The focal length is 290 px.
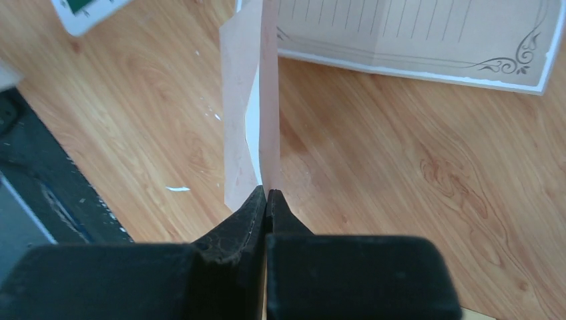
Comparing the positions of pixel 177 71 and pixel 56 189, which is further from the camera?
pixel 56 189

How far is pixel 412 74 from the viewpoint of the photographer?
0.25 metres

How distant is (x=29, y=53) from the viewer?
14.08 inches

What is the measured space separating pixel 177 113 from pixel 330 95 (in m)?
0.17

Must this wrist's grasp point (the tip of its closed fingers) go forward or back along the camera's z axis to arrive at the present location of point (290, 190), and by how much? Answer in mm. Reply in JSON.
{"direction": "forward", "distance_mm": 167}

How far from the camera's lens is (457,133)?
262 mm

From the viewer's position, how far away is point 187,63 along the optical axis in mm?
310

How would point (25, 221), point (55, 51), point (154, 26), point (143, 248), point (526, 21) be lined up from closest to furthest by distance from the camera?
1. point (143, 248)
2. point (526, 21)
3. point (154, 26)
4. point (55, 51)
5. point (25, 221)

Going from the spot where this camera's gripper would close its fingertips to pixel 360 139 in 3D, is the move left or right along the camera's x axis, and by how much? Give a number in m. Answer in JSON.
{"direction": "right", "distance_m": 0.085}

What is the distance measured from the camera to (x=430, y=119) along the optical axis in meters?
0.27

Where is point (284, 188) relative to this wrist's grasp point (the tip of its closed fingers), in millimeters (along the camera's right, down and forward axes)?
(11, 15, 168)

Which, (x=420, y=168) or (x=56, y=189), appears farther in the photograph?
(x=56, y=189)

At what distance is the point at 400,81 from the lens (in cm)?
26.4

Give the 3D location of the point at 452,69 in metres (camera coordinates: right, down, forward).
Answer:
(0.149, -0.077, 0.245)

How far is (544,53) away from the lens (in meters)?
0.23

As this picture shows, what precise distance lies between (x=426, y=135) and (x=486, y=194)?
80 millimetres

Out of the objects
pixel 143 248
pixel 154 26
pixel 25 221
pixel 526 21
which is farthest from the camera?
pixel 25 221

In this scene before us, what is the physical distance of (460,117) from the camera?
25.9 centimetres

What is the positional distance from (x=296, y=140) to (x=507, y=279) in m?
0.25

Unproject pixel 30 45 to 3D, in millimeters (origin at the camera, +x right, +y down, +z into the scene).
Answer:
(-312, -141, 355)

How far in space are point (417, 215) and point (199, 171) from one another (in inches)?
9.59

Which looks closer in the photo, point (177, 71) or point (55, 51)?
point (177, 71)

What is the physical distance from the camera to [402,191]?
28.7 centimetres

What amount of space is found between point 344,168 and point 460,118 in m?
0.12

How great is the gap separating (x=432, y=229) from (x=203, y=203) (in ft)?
0.84

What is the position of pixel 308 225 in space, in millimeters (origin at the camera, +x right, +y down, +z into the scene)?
(31, 75, 321)

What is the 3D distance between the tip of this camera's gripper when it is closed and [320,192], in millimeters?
167
